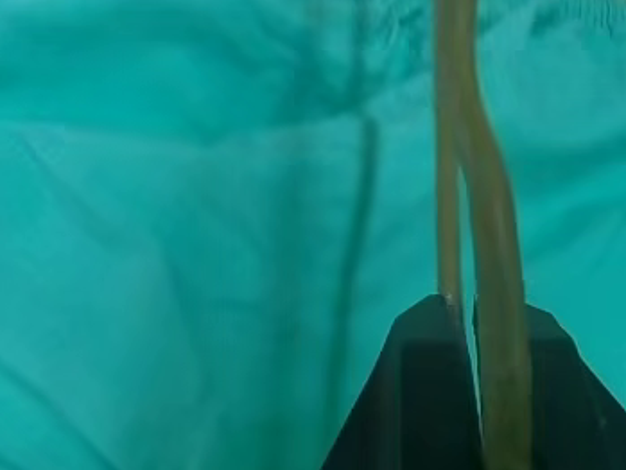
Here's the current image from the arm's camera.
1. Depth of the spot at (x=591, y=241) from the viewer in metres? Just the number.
0.208
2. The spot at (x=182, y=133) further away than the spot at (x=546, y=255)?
Yes.
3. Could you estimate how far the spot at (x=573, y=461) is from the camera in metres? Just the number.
0.060
